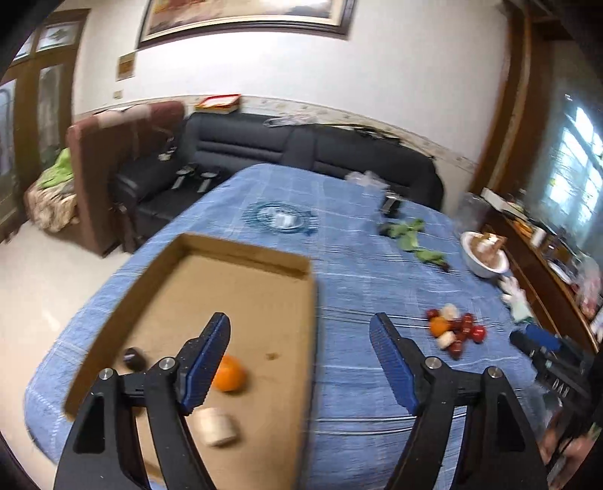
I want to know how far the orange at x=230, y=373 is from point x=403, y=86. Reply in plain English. It's about 173.6 centimetres.
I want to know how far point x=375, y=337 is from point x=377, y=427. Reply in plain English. It's about 16.1 centimetres.
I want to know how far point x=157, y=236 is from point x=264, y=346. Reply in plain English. It's about 26.4 centimetres.
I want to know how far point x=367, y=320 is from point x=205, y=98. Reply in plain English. It's about 186.6 centimetres.
